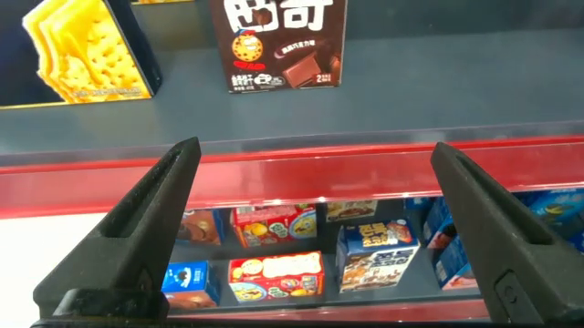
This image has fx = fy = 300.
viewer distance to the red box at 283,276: 0.489 m
